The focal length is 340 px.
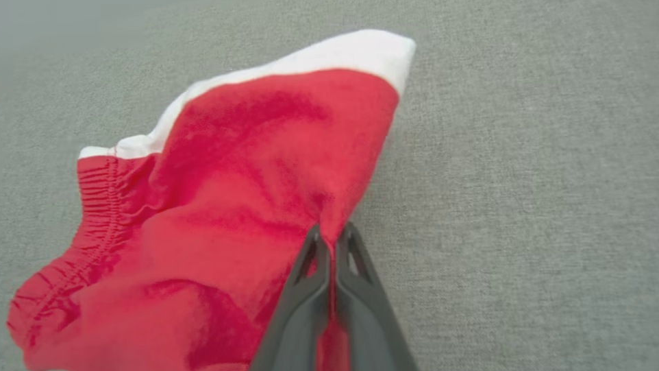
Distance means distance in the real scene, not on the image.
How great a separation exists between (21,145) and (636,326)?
41.5cm

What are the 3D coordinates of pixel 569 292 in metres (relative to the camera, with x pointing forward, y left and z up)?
(0.141, -0.102, -0.045)

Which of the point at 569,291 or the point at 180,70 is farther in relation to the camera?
the point at 180,70

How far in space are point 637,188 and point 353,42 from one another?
0.481ft

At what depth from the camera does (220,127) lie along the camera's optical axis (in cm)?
12.7

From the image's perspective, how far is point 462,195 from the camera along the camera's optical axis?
6.69 inches

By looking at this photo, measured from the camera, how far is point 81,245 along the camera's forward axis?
0.472 ft

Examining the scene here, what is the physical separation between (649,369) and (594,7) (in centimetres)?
21.0

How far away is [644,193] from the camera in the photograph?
154mm

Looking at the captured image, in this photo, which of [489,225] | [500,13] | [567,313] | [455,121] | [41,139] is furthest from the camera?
[41,139]

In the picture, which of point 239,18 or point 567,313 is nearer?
point 567,313

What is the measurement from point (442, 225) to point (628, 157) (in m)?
0.095

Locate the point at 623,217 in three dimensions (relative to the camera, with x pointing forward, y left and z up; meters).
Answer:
(0.151, -0.132, -0.014)

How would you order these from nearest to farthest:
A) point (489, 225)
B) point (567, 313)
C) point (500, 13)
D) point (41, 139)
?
1. point (567, 313)
2. point (489, 225)
3. point (500, 13)
4. point (41, 139)

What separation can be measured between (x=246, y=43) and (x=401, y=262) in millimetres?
210

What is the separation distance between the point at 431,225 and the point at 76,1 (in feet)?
2.741

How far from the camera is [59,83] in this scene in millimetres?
308

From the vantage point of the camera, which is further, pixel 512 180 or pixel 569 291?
pixel 512 180

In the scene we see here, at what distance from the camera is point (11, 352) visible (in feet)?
0.596

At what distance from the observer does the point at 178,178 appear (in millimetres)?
140

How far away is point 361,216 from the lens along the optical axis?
17.5 centimetres

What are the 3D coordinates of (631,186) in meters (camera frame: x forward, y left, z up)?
(0.157, -0.140, -0.001)

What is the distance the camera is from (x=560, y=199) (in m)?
0.160
